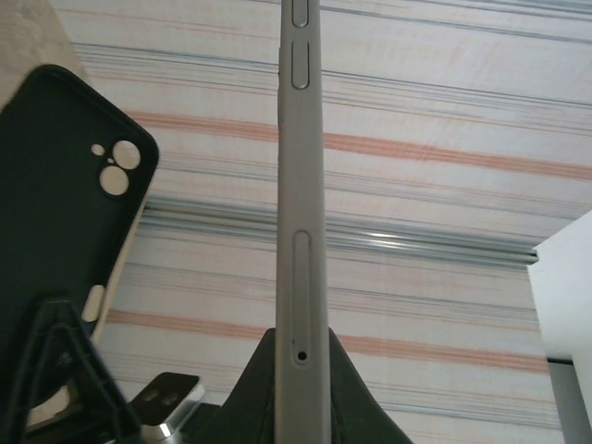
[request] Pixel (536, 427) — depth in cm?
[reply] 72.4
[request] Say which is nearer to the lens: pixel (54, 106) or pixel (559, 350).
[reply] pixel (54, 106)
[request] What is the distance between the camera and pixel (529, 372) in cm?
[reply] 77.3
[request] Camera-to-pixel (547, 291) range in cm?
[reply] 138.3
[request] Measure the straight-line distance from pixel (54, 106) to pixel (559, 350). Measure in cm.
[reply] 265.5
